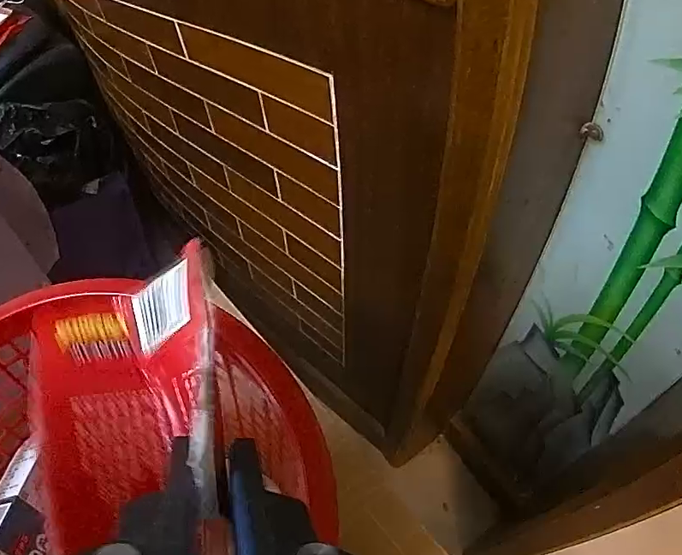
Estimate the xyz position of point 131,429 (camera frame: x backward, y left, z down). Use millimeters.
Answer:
(-123, 53, 39)

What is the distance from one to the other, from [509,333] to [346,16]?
1.517 feet

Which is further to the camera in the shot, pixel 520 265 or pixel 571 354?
pixel 571 354

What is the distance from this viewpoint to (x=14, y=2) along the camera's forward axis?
973 mm

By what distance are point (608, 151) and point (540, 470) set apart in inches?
21.42

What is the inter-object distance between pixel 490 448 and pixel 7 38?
1.219 metres

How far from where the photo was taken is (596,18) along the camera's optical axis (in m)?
0.286

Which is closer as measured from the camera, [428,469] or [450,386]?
[450,386]

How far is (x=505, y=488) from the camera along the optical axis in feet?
2.703

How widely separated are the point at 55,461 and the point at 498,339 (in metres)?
0.641

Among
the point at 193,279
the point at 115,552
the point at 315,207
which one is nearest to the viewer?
the point at 115,552

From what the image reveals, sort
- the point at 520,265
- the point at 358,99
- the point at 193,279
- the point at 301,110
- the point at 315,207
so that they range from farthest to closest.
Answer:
the point at 315,207, the point at 520,265, the point at 301,110, the point at 358,99, the point at 193,279

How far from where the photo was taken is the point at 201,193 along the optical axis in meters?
0.774

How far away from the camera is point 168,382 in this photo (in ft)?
0.416

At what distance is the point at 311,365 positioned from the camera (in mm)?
924

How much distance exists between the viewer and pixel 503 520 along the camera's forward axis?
0.842 metres

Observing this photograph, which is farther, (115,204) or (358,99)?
(115,204)

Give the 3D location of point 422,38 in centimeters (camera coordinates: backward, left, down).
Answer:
(-30.4, -5.8, -14.7)

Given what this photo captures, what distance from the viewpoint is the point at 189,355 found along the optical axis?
0.123 m

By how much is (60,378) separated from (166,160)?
745mm

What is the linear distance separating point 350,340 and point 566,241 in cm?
33.9

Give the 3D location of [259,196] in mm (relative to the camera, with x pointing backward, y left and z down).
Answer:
(-637, 98, -100)

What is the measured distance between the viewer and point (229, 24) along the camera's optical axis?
423 millimetres
